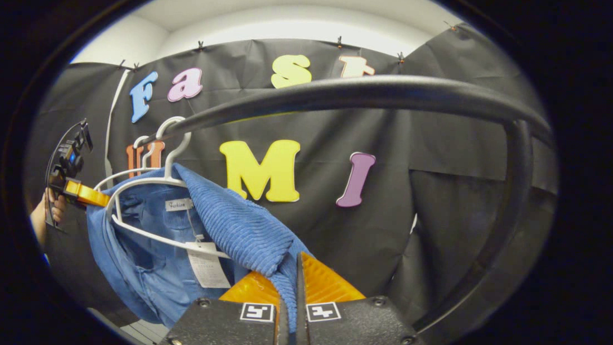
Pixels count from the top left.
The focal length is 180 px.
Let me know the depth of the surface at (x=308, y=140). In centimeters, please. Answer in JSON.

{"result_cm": 77.7}

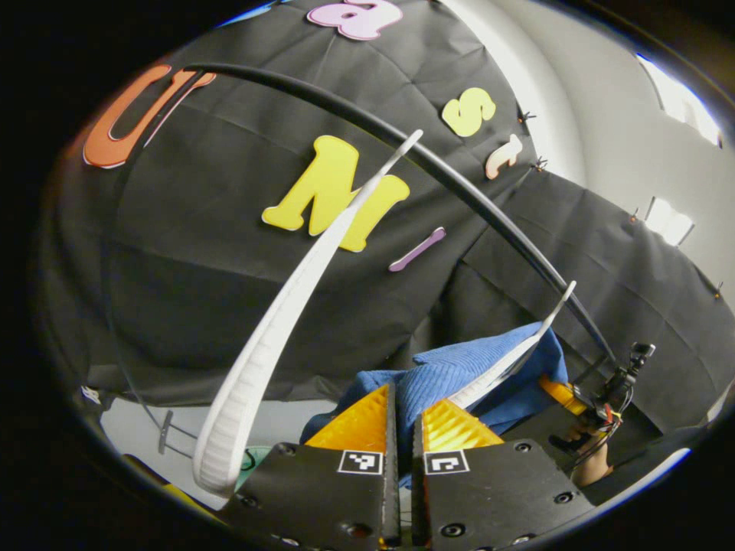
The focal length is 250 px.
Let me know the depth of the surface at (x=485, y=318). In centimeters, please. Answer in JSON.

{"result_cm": 94.0}

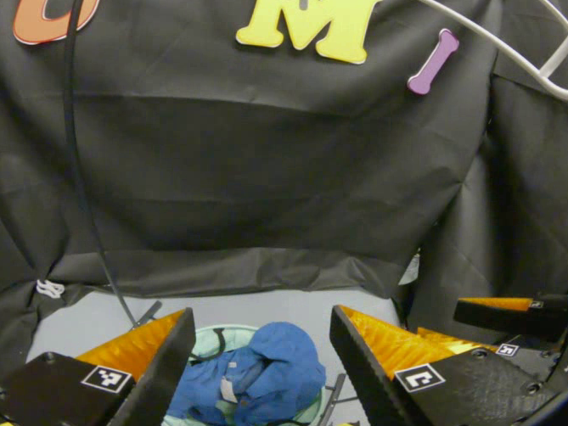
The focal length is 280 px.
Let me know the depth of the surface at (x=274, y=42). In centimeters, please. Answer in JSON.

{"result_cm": 47.6}

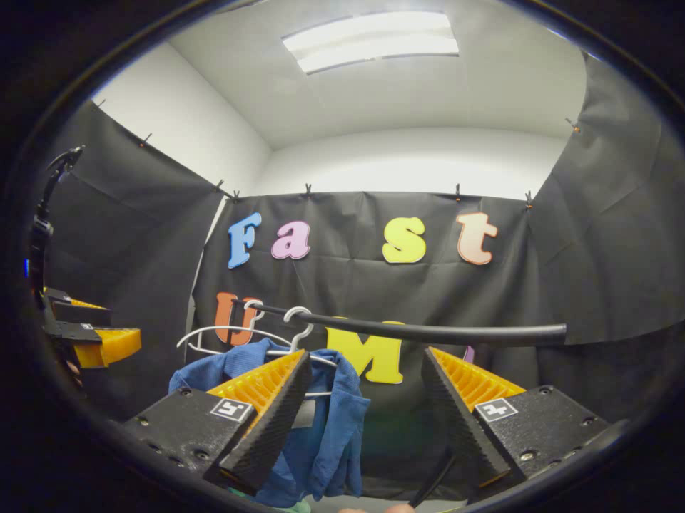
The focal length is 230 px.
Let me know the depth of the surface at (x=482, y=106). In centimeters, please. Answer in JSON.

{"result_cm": 164.6}

